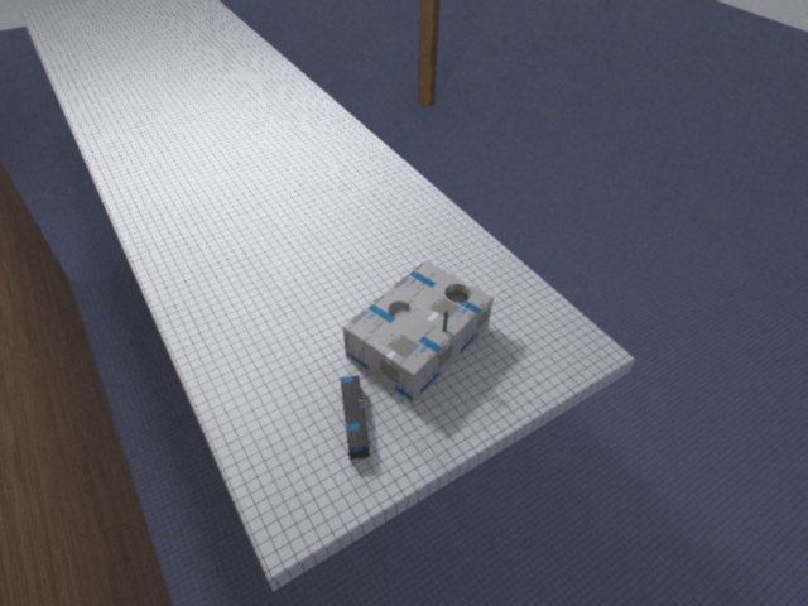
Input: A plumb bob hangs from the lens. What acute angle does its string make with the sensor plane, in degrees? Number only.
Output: 46
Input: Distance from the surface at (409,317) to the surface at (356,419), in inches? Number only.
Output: 5.5
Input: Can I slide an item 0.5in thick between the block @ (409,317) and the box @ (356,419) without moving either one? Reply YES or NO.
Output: YES
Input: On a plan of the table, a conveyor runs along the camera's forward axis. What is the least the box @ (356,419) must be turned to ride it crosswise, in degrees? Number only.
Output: 80
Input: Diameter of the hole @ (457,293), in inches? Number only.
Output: 1.3
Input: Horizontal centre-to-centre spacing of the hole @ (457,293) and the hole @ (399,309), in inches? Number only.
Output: 3.1
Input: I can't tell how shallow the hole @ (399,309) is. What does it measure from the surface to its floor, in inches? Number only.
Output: 0.4
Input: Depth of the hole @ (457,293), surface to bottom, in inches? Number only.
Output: 0.8
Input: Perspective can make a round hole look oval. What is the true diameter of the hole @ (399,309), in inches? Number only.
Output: 1.1
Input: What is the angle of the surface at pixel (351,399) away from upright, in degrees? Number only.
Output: 90
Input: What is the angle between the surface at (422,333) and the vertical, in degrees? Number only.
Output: 90
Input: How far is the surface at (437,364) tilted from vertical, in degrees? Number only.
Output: 0
